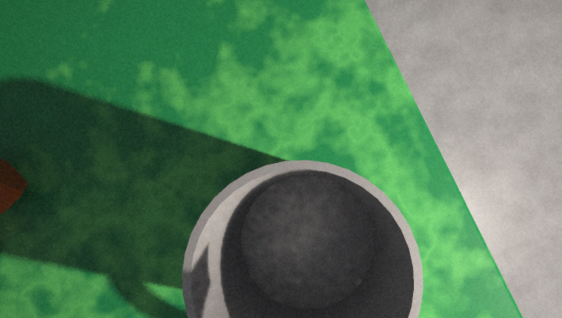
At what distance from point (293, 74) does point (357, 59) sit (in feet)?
0.125

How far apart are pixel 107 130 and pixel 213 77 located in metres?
0.071

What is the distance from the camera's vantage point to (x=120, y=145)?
0.275 meters

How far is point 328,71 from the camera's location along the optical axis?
0.879 ft

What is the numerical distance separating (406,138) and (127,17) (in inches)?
7.07

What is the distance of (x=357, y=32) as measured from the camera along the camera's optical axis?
0.268 metres

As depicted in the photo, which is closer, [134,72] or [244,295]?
[244,295]

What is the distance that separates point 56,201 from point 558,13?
939 millimetres

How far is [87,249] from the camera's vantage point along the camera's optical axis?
27.3 cm

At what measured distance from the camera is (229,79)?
0.272 meters

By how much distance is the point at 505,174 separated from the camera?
2.819 feet

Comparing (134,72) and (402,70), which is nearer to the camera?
(134,72)

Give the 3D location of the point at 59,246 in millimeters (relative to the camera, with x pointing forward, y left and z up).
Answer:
(274, 131, -52)

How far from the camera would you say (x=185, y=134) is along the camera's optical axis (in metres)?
0.272

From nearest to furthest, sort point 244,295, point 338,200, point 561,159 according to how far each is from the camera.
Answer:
point 244,295 → point 338,200 → point 561,159

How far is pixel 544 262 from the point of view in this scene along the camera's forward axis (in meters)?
0.845

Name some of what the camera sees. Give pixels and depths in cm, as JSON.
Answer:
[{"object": "mug", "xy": [303, 266], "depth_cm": 25.9}]

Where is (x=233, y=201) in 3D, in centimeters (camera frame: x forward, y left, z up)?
(18.1, 1.9, -1.7)
